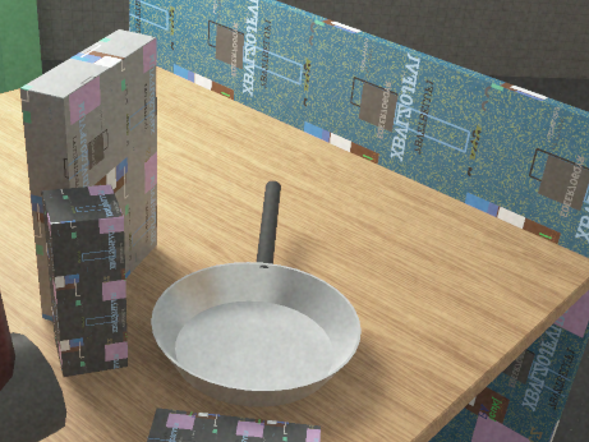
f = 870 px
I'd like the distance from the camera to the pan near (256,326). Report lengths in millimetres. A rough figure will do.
Seen from the camera, the pan near (256,326) lies at a depth of 1049 millimeters.
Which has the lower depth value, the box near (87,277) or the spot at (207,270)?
In this photo, of the box near (87,277) and the spot at (207,270), the one closer to the camera is the box near (87,277).
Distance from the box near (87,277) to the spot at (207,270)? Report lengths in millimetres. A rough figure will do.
Between the spot at (207,270) and the box near (87,277), the distance is 209 millimeters.
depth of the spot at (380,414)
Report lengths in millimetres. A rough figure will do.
The picture puts the spot at (380,414) at a depth of 940 millimeters.
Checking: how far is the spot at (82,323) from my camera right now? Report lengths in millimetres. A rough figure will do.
From where the picture was taken, the spot at (82,323) is about 920 millimeters away.
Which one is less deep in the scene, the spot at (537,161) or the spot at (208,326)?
Depth-wise, of the spot at (537,161) and the spot at (208,326), the nearer is the spot at (208,326).
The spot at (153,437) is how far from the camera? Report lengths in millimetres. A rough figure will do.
Along the camera's viewing axis, the spot at (153,437) is 861 millimeters out.
